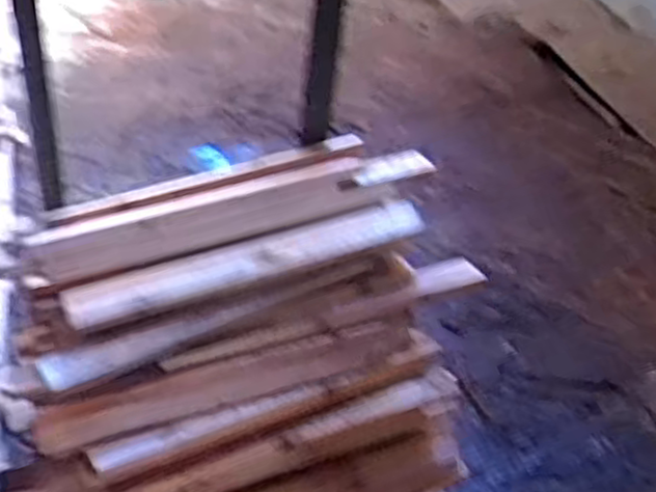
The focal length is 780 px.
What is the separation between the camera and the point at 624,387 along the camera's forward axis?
197.5 centimetres

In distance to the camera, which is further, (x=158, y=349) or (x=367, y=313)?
(x=367, y=313)

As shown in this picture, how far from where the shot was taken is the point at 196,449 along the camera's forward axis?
1005mm

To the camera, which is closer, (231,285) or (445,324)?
(231,285)

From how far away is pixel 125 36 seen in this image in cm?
252.0

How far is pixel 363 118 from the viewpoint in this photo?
9.569 feet

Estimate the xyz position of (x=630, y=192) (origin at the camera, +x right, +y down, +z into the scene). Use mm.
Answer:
(923, -163, 2442)

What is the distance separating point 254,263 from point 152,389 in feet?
0.696

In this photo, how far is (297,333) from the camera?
105.8 cm

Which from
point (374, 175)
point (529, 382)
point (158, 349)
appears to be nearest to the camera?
point (158, 349)

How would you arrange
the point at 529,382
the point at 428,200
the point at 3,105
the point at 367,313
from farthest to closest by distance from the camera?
the point at 428,200 > the point at 529,382 > the point at 3,105 > the point at 367,313

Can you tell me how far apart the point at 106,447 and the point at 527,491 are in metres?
0.999

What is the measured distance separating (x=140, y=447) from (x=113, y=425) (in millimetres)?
52

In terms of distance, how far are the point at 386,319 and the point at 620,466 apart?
3.042 ft

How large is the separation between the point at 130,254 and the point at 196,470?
0.298 metres

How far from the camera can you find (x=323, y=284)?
1069 millimetres

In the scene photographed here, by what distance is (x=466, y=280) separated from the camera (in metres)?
1.145

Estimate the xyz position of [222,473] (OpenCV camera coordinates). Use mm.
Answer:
(-141, 304, 1027)

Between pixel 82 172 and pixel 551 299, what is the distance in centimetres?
134.8

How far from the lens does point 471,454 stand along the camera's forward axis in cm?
161.2

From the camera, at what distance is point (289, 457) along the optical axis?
1.064 metres

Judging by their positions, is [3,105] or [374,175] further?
[3,105]

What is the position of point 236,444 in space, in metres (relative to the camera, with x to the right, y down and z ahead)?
(-0.123, 0.266, 1.031)
